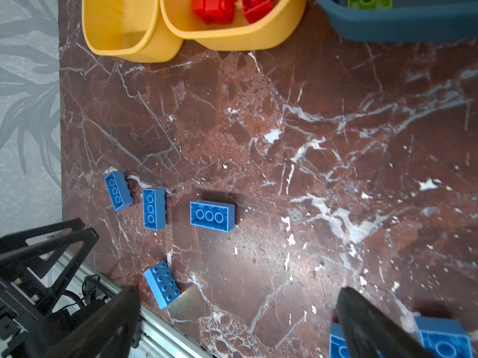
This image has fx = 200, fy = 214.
[request] If the gripper must move away from the blue lego @ (120, 195), should it shift right or left in this view?
[reply] right
[request] Knock the blue lego @ (120, 195) into the blue brick @ (210, 214): which way does the blue brick @ (210, 214) go on camera, right or left?
[reply] right
